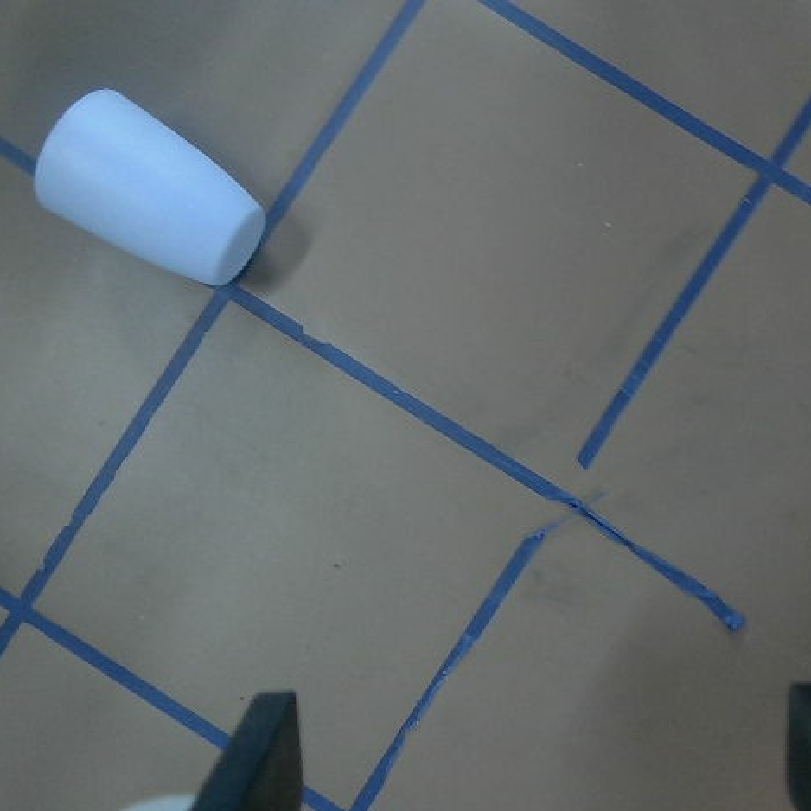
Along the approach direction, how far is the cup near [116, 172] past the fingertips? I need it in cm. Roughly is fine.
29

Lateral offset, tool tip to the cup near [116, 172]? I need it in cm. Roughly is fine. Count left as positive.
+21

Vertically, in the tool's frame, how far is it from the tool tip's line to the cup near [116, 172]? I need it in cm. Roughly is fine. Positive means up.
+16

